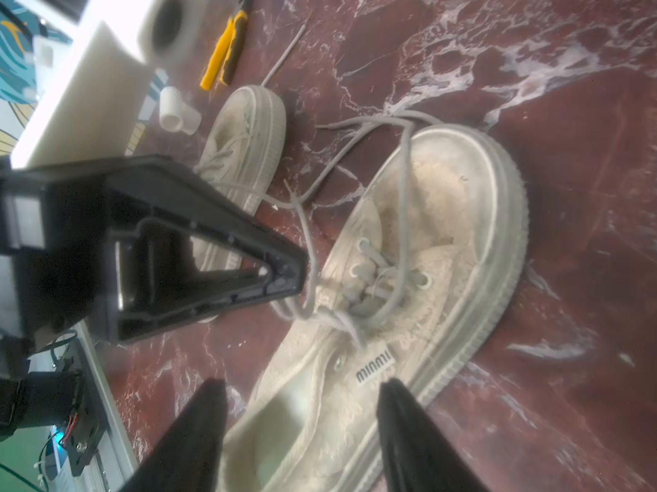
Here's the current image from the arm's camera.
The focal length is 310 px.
gripper lateral delta to the shoe at pixel 409,327: Right by 5.8cm.
tool tip to the shoe at pixel 409,327 along axis: 6.1cm.
